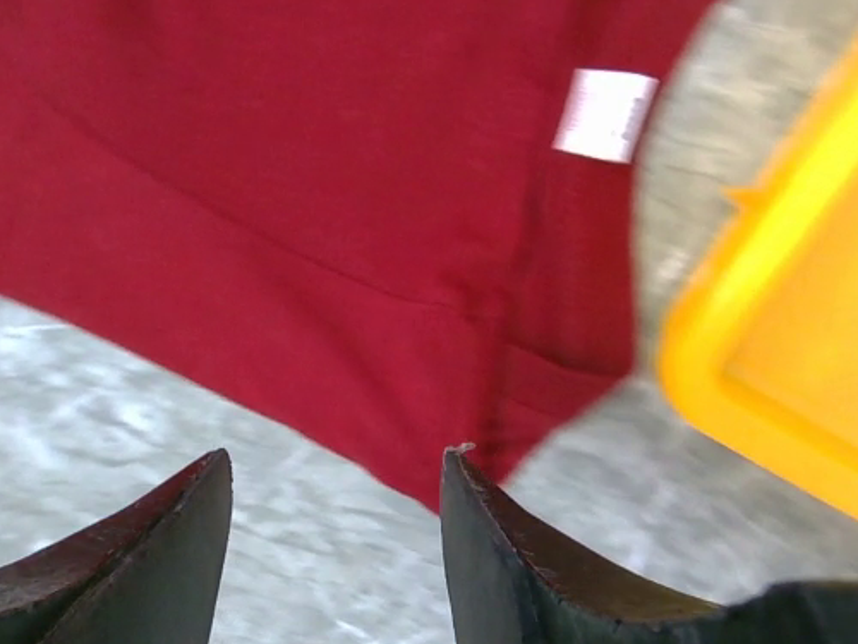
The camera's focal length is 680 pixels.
Q1. What's the grasp width for the small white tag?
A1. 26 mm.

Q2. Estimate the real-world distance between the red cloth located at (292, 186) and the yellow tray located at (776, 358).
A2. 179 mm.

Q3. What's the range from the camera to the yellow tray?
A3. 233 mm.

